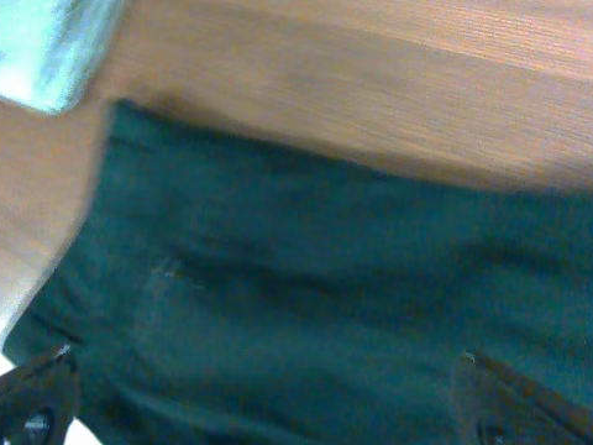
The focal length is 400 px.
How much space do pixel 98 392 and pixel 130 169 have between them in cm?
18.2

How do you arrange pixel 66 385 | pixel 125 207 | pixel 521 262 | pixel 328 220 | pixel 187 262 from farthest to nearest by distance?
pixel 125 207 → pixel 187 262 → pixel 328 220 → pixel 521 262 → pixel 66 385

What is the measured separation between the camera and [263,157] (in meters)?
0.294

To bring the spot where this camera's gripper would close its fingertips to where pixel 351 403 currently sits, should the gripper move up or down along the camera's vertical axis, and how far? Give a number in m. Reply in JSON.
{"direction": "down", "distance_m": 0.080}

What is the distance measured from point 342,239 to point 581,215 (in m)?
0.134

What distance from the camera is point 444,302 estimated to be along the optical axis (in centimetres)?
25.0

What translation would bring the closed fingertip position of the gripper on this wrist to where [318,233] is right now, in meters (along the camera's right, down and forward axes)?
(0.022, -0.027, 0.182)

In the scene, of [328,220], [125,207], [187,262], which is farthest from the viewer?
[125,207]

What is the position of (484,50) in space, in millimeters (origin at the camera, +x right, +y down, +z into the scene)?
(119, -109, 262)

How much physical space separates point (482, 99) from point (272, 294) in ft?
0.607

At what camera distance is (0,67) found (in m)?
0.354

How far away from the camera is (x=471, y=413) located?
0.090m

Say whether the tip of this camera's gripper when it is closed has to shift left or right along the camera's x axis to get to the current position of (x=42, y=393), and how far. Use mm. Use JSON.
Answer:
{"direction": "left", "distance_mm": 42}

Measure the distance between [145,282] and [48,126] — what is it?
18.9 centimetres

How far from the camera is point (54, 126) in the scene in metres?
0.361

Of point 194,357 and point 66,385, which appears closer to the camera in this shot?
point 66,385

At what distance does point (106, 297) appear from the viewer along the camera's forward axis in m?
0.318

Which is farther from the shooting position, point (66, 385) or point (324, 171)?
point (324, 171)

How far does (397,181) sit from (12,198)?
354 mm

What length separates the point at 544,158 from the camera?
24.6 cm

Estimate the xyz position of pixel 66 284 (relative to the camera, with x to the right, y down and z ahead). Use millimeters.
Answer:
(-200, 54, 332)

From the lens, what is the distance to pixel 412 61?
27.4 centimetres

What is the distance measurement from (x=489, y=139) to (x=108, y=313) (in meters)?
0.306

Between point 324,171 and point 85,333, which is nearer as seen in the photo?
point 324,171

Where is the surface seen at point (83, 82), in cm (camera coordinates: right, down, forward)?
(-19.3, -12.7, 34.6)

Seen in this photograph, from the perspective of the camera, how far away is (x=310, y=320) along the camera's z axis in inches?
10.60

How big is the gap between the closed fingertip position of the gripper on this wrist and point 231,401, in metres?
0.209
